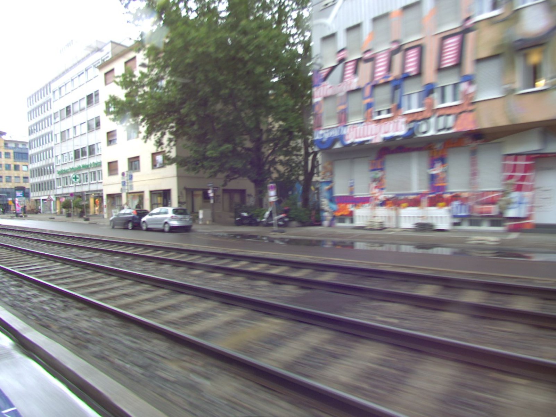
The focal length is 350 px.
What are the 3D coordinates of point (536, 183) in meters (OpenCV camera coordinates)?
(10.90, -1.04, 15.41)

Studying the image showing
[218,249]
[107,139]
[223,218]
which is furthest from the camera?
[107,139]

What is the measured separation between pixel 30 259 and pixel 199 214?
16.3 metres

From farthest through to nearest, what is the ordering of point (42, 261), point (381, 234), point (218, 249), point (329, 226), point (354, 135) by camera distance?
point (329, 226) > point (354, 135) > point (381, 234) > point (218, 249) > point (42, 261)

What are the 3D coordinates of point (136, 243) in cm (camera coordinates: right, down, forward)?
(-618, 147, 1473)

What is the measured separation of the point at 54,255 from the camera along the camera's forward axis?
11558 millimetres

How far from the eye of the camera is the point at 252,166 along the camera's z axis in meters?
27.2

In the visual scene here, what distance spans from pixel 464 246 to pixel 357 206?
7.40m

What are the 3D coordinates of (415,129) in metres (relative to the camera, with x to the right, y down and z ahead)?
(6.35, -3.56, 16.57)

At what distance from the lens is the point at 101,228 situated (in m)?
30.3

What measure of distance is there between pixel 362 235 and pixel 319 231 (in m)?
3.23

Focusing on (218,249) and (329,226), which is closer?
(218,249)

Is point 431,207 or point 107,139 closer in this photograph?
point 431,207

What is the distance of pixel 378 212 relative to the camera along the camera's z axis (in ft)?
59.4

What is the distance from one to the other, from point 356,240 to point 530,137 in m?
8.07

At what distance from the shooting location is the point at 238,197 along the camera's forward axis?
1428 inches

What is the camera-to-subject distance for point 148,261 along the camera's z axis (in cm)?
949

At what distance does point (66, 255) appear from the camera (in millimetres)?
11683

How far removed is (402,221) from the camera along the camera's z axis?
17.4m

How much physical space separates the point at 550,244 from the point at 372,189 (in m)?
8.21

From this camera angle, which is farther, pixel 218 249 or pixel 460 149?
pixel 460 149

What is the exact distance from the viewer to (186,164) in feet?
77.0

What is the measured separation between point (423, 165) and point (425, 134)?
6.17 feet
